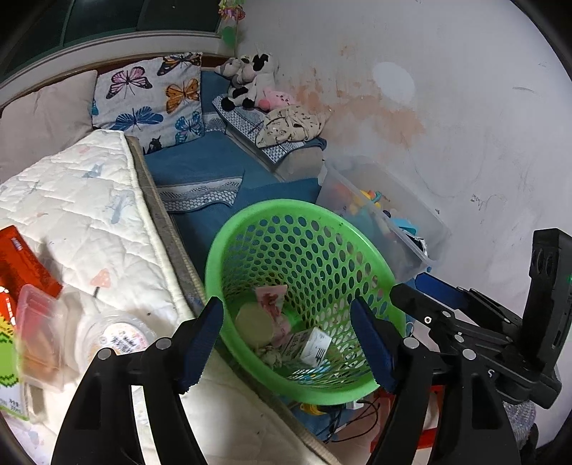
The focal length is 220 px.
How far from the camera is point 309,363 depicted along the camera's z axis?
314 millimetres

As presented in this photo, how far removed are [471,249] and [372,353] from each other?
829 millimetres

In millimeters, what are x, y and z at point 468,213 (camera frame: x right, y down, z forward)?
(645, -105, 574)

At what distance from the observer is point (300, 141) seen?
0.837m

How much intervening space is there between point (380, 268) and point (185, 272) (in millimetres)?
276

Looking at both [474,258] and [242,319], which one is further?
[474,258]

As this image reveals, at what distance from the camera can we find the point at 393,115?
2.156 ft

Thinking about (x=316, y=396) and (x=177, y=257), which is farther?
(x=177, y=257)

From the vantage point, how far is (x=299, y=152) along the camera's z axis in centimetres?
84.6

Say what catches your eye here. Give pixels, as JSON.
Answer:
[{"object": "white quilt", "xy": [71, 200]}]

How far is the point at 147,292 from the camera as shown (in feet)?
0.575

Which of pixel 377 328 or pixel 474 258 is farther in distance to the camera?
pixel 474 258

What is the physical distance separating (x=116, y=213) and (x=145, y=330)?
0.577 ft

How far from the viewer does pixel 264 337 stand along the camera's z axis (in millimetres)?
339

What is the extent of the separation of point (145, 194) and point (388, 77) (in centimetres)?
88.6

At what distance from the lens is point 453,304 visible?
0.156 meters

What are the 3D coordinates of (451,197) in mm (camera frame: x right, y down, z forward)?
(591, -165, 608)

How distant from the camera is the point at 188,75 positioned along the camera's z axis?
75.9 cm
